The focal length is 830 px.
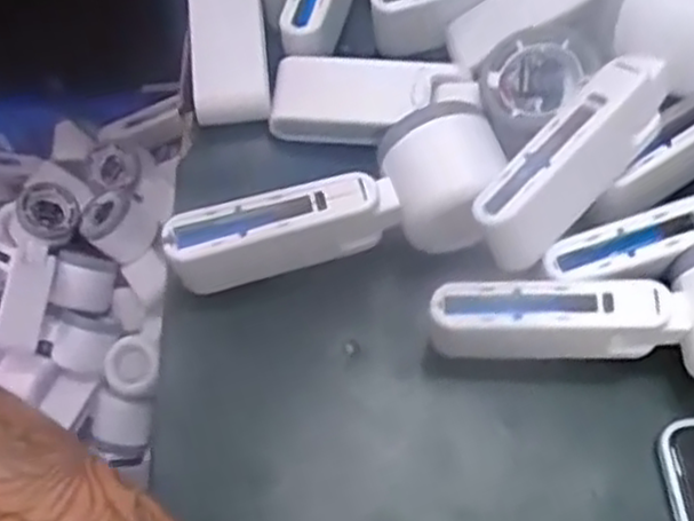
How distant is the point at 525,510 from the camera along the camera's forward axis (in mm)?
364

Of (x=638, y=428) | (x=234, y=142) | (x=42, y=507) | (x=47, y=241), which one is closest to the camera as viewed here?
(x=42, y=507)

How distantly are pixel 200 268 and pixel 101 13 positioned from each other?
0.496m

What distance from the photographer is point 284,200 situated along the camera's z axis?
0.392 meters

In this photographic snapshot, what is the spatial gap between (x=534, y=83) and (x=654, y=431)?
0.171 metres

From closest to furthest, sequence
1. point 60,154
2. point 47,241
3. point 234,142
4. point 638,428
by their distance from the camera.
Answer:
point 638,428 < point 234,142 < point 47,241 < point 60,154

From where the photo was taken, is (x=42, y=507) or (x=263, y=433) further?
(x=263, y=433)

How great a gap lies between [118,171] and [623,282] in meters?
0.536

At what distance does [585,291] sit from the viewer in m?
0.367

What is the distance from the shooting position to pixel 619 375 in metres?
0.384

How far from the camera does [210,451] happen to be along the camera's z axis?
0.388 metres

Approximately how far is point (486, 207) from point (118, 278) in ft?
1.654

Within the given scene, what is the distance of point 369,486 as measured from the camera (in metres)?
0.373

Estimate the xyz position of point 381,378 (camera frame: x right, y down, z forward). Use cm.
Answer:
(1.6, 5.6, 39.0)

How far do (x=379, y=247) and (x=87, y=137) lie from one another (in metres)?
0.506

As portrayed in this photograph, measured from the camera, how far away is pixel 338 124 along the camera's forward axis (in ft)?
1.416

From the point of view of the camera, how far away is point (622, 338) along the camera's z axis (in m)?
0.378

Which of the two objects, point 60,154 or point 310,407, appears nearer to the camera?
point 310,407

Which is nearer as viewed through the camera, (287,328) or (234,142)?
(287,328)

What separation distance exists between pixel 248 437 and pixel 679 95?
26.1 cm

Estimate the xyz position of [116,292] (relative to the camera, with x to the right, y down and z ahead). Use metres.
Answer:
(-0.219, 0.032, 0.785)

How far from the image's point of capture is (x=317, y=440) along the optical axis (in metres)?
0.384

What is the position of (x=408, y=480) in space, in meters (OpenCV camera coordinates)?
(0.028, 0.100, 0.371)
